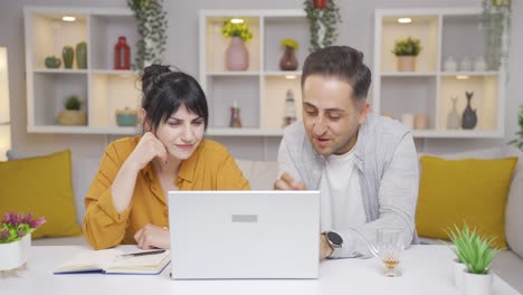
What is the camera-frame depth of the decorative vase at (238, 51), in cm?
368.4
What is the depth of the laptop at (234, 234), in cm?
122.6
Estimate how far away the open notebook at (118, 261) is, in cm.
136.2
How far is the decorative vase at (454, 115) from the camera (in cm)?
360.0
